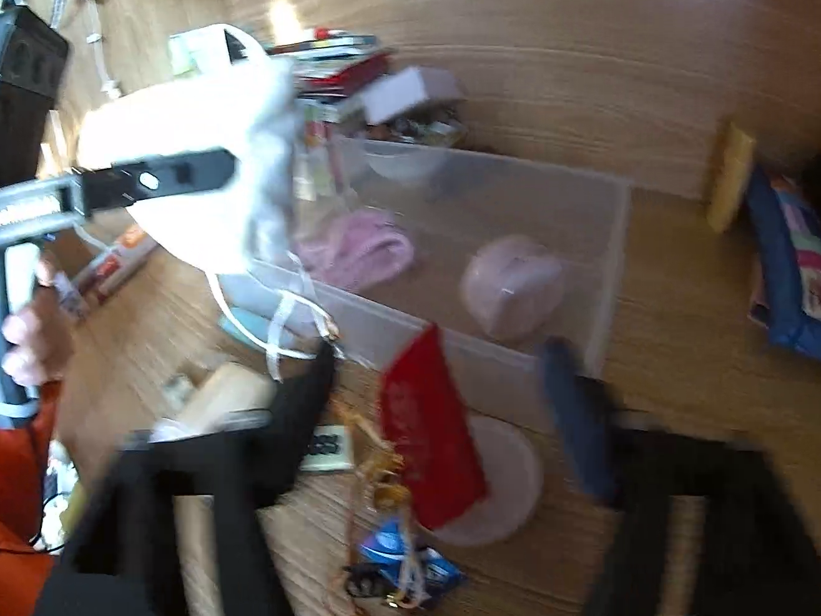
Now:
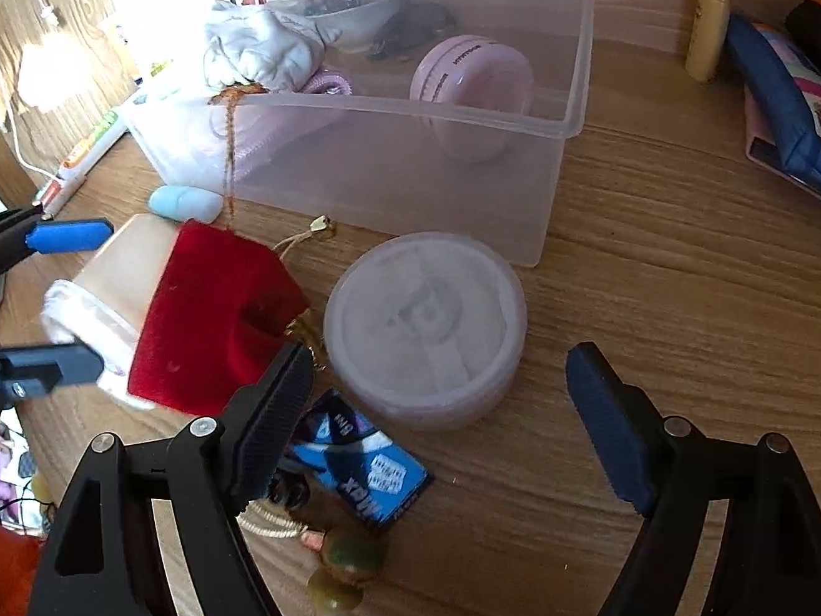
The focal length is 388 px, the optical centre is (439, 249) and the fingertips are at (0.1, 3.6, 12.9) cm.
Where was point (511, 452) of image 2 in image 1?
[524, 564]
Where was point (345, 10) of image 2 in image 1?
[405, 154]
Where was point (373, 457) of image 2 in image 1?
[425, 564]
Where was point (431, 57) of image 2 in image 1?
[483, 257]
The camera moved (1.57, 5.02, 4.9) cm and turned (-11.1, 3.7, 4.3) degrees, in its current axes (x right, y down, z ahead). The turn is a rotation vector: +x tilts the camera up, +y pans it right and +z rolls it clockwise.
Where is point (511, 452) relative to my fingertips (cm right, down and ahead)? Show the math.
Match in image 1: (524, 564)
Lens distortion: too large to triangulate
Estimated depth ≈ 11.5 cm
Right of the camera ≈ 2.4 cm
Down from the camera ≈ 6.8 cm
From the fingertips = (right, down, depth) - fingertips = (2.4, 6.8, 11.5) - (0.1, 3.6, 12.9) = (2.3, 3.2, -1.4) cm
Between the fingers? no
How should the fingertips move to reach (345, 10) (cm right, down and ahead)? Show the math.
Match in image 1: (405, 154)
Lens distortion: too large to triangulate
Estimated depth ≈ 25.0 cm
Right of the camera ≈ -7.2 cm
Down from the camera ≈ -18.3 cm
From the fingertips = (right, down, depth) - fingertips = (-7.2, -18.3, 25.0) - (0.1, 3.6, 12.9) = (-7.3, -21.9, 12.1) cm
Between the fingers? no
